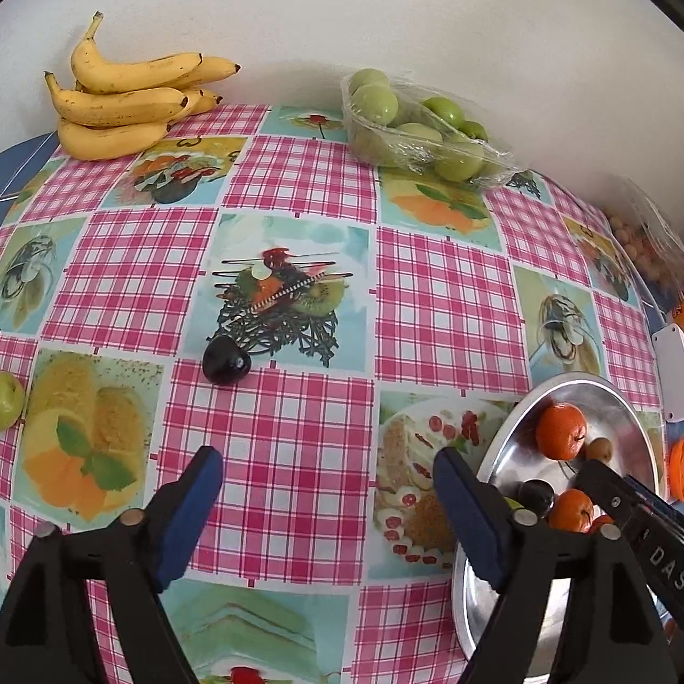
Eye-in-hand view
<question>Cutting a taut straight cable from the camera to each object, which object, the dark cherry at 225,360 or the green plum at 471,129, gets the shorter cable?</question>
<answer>The dark cherry.</answer>
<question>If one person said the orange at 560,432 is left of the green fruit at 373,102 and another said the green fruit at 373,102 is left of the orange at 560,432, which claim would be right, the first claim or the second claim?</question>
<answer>The second claim.</answer>
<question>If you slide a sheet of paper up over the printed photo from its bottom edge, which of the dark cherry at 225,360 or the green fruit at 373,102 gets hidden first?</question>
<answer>The dark cherry.</answer>
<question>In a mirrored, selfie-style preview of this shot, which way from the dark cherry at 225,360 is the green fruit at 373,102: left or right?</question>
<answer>Left.</answer>
